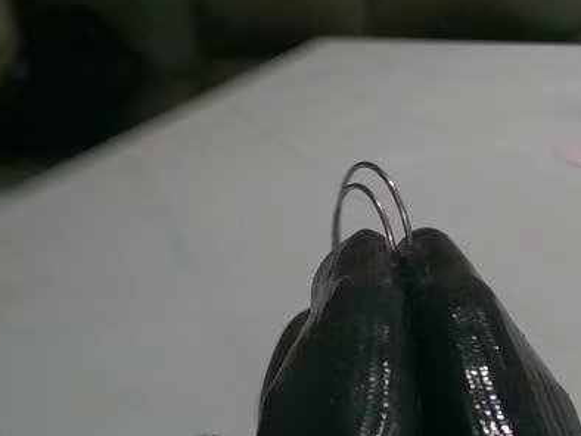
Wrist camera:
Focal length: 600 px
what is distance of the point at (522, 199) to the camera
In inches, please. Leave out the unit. 13.3
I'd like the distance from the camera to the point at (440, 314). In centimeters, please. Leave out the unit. 6.7
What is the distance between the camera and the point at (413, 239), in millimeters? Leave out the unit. 95
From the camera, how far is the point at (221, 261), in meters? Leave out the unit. 0.314
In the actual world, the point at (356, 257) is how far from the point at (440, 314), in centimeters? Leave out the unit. 2.0
